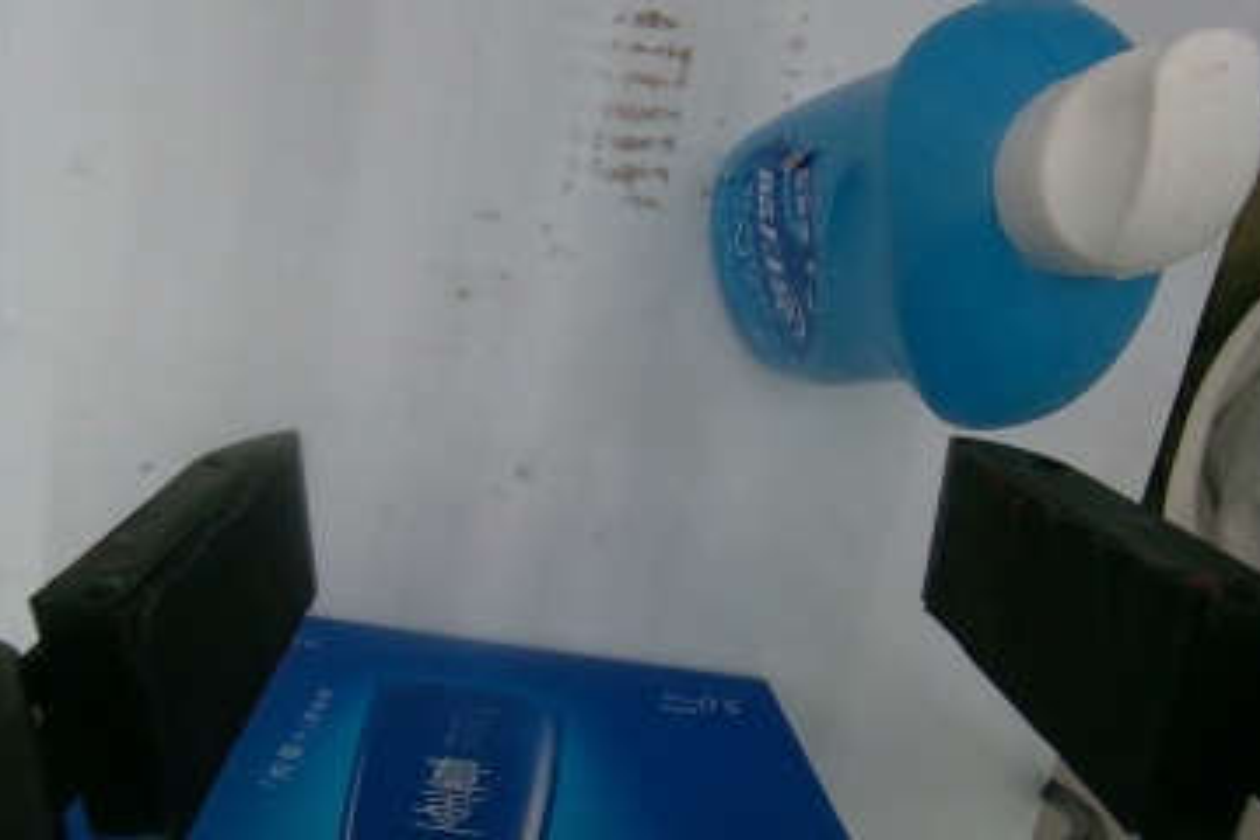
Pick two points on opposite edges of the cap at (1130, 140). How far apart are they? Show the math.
Real span ≈ 3.2 cm
Edges: (1110, 62), (1165, 268)
Span in pixels = √((1165 − 1110)² + (268 − 62)²) = 213 px
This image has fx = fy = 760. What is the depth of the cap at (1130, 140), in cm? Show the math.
Depth = focal length × real span ÷ span in pixels = 760 × 3.2 ÷ 213 = 11.4 cm
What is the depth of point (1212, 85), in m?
0.103
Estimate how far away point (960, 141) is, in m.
0.133
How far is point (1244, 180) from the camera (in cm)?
10.8
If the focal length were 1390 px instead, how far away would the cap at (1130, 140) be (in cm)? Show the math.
Depth = focal length × real span ÷ span in pixels = 1390 × 3.2 ÷ 213 = 20.9 cm
